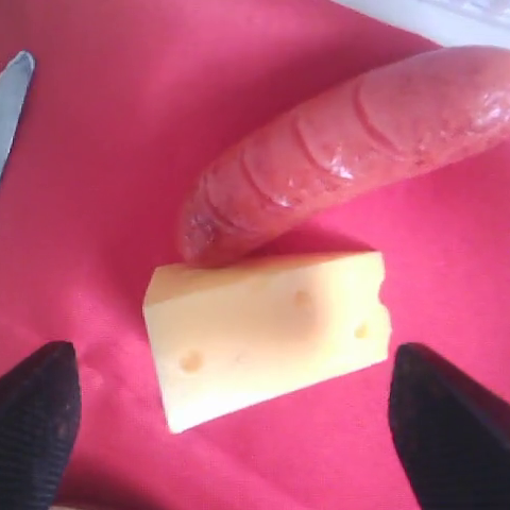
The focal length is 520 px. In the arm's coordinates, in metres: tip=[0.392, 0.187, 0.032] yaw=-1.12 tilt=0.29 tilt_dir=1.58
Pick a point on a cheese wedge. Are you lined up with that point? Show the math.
Cheese wedge: pixel (268, 335)
Going straight down, the gripper lands at: (251, 357)
Offset right in the picture ≈ 0.003 m
Offset up in the picture ≈ 0.004 m
Picture right, in the arm's axes = (cos(yaw), sin(yaw)) = (cos(-1.12), sin(-1.12)) = (0.436, -0.900)
Picture up, in the arm's axes = (-sin(yaw), cos(yaw)) = (0.900, 0.436)
Move = offset right · picture right + offset up · picture up = 0.003 · (0.436, -0.900) + 0.004 · (0.900, 0.436) = (0.005, -0.001) m
Goal = tip + move = (0.392, 0.187) + (0.005, -0.001) = (0.397, 0.186) m
Length of the move = √(0.005² + (-0.001)²) = 0.005 m
Lined up (within 0.02 m)? 0.005 < 0.02, so yes
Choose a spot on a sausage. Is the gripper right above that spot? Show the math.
Sausage: pixel (361, 143)
Going straight down, the gripper lands at: (251, 357)
Offset right in the picture ≈ 0.023 m
Offset up in the picture ≈ 0.054 m
Picture right, in the arm's axes = (cos(yaw), sin(yaw)) = (cos(-1.12), sin(-1.12)) = (0.436, -0.900)
Picture up, in the arm's axes = (-sin(yaw), cos(yaw)) = (0.900, 0.436)
Move = offset right · picture right + offset up · picture up = 0.023 · (0.436, -0.900) + 0.054 · (0.900, 0.436) = (0.059, 0.003) m
Goal = tip + move = (0.392, 0.187) + (0.059, 0.003) = (0.451, 0.190) m
Length of the move = √(0.059² + 0.003²) = 0.059 m
Lined up (within 0.02 m)? 0.059 ≥ 0.02, so no
